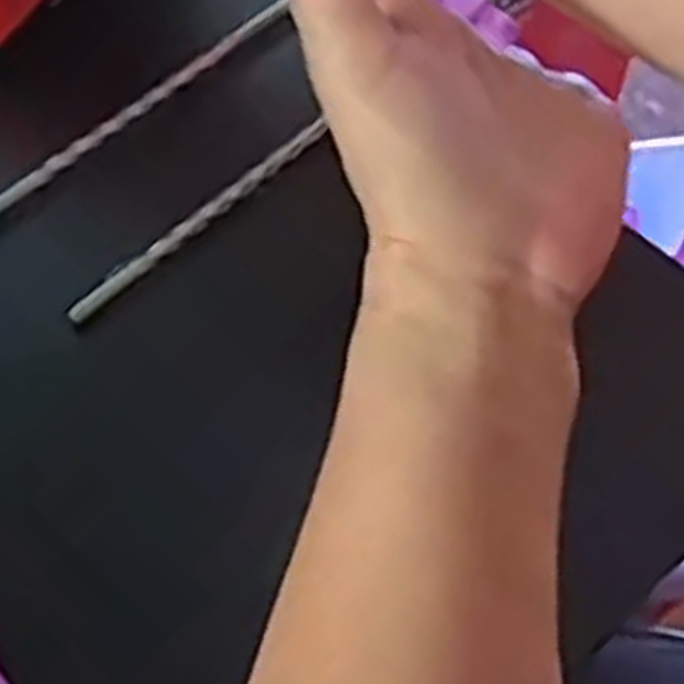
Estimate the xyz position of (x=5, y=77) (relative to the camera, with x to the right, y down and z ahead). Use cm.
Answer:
(-12.8, -10.1, 46.0)

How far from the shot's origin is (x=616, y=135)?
1.129 ft

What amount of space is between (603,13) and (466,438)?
128 mm

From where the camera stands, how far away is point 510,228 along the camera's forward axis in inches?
11.88

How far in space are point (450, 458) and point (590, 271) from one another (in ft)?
0.222

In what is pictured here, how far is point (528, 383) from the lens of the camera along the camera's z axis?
297 mm

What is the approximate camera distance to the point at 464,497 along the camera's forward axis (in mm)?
274

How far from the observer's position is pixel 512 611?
27.3 cm

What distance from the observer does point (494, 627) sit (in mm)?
268

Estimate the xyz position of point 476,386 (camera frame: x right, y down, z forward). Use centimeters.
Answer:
(3.1, 1.0, 28.8)

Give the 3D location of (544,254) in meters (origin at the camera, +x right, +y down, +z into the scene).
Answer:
(0.049, -0.021, 0.305)

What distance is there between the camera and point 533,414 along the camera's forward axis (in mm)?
295

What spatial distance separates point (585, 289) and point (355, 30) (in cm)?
8.5

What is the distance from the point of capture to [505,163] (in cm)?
31.2

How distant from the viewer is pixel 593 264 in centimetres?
31.2
